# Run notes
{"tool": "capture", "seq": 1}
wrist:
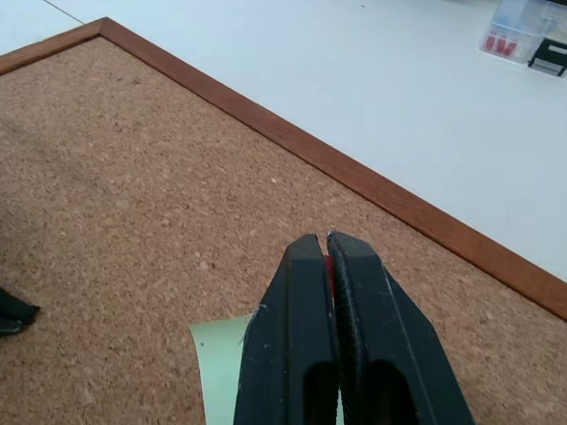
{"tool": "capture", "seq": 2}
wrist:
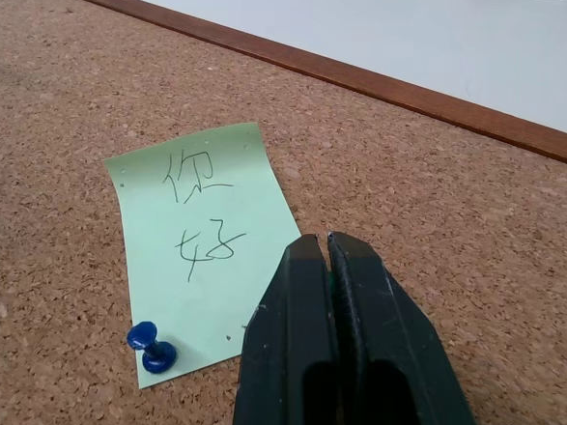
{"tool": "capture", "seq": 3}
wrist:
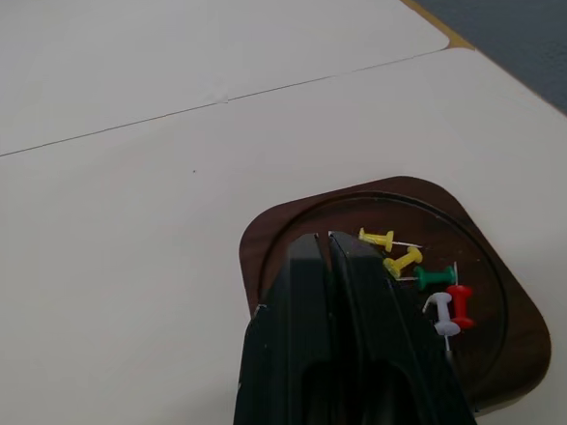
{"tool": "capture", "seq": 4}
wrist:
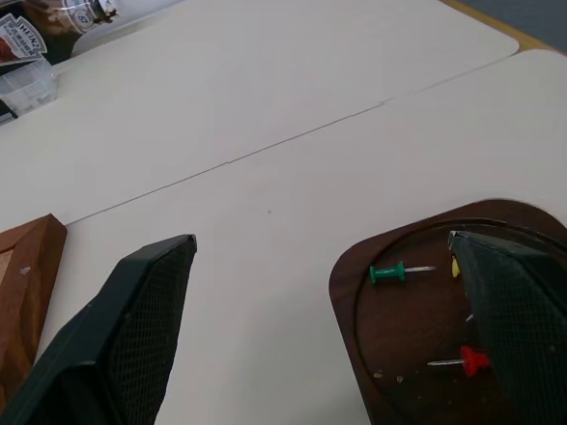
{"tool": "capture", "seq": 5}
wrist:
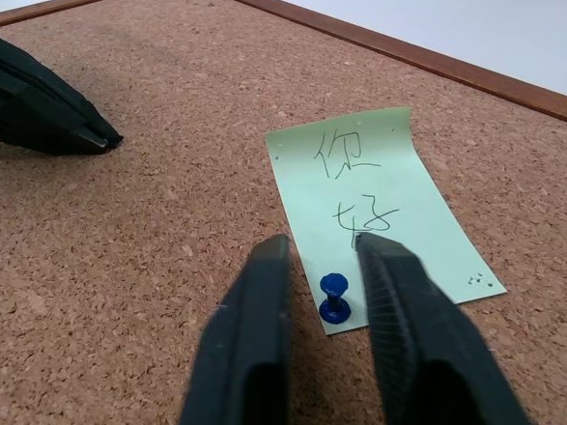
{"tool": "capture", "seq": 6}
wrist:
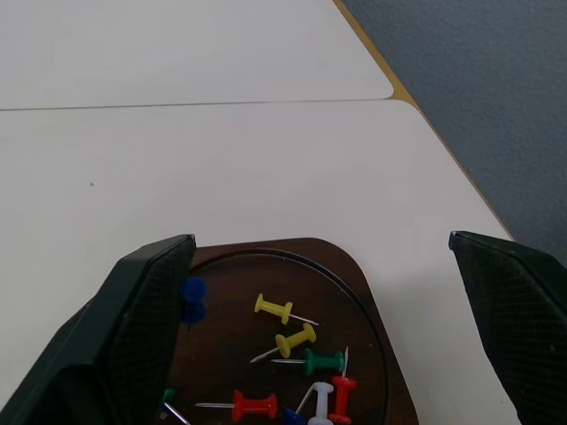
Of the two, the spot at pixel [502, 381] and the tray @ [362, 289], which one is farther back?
The tray @ [362, 289].
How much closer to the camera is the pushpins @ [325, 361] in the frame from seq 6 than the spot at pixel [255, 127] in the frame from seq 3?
0.075m.
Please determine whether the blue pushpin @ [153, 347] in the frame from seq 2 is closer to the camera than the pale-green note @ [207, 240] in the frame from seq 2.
Yes.
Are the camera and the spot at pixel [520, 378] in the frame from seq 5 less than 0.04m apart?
No.
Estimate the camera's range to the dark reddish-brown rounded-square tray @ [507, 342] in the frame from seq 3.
0.136m.
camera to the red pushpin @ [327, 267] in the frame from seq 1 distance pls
0.077m.
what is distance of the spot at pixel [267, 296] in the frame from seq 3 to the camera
0.073m.
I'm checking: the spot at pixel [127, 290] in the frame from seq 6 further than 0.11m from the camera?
No.
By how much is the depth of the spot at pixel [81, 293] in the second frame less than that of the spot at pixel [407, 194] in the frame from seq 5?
0.025m.
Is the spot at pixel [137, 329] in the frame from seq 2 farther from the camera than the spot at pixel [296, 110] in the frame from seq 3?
No.
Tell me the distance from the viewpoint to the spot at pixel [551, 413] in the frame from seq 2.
0.082m.
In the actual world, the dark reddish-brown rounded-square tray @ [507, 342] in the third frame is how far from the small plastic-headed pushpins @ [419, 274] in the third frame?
0.038m.
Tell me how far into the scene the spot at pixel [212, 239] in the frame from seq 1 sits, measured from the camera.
0.170m.
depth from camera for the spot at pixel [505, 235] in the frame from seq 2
0.116m.
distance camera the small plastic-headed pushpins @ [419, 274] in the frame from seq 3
0.154m.
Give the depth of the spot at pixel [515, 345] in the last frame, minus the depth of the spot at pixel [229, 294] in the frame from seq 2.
-0.027m.
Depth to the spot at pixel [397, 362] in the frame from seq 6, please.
0.155m.
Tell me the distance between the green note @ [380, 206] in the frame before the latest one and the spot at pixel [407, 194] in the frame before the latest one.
0.011m.
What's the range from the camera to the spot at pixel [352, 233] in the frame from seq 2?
0.116m.
